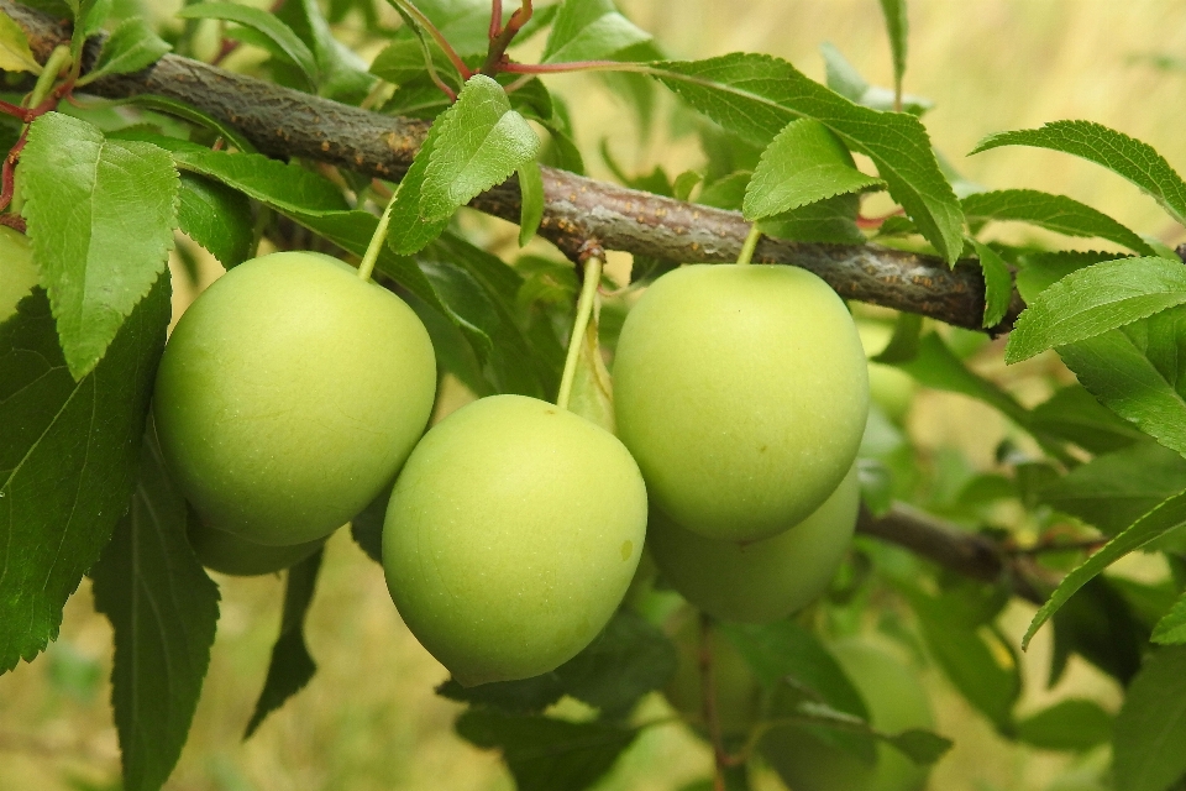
Operator: Report the depth value at the green plum at pixel (292, 396).
(1) 189 mm (2) 266 mm (3) 373 mm (4) 524 mm
Robot: (1)
Operator: Compute the norm of the vector from the green plum at pixel (292, 396) to the unripe fruit at pixel (512, 537).
Robot: 34 mm
Operator: Roughly how far is the shaded leaf at pixel (95, 226) from the green leaf at pixel (855, 125) in the actual scene?
(1) 481 mm (2) 1026 mm (3) 226 mm (4) 106 mm
Robot: (4)
Operator: Distance of the shaded leaf at pixel (95, 226) from the lens?
(1) 178 mm (2) 508 mm (3) 857 mm (4) 301 mm
Robot: (1)
Operator: What's the distance from my viewpoint to the unripe fruit at pixel (512, 537)?
(1) 188 mm (2) 287 mm
Robot: (1)
Operator: Which has the lower depth value, the green leaf at pixel (855, 125) or pixel (62, 169)?
(1) pixel (62, 169) (2) the green leaf at pixel (855, 125)
Robot: (1)
